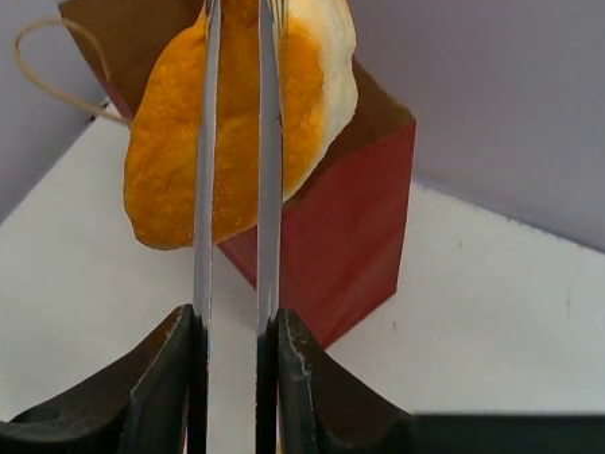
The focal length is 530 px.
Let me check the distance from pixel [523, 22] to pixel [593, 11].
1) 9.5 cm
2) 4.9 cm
2

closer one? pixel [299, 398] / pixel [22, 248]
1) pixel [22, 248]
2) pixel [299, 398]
2

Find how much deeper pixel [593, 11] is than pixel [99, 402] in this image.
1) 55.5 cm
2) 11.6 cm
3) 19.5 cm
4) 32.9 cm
4

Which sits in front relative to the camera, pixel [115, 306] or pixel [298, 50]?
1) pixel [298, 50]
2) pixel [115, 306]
1

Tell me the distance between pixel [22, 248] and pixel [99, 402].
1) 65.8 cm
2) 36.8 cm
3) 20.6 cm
1

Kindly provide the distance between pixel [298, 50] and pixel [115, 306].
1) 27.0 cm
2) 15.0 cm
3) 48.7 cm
3

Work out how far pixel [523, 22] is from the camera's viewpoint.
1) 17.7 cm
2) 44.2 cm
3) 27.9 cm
2

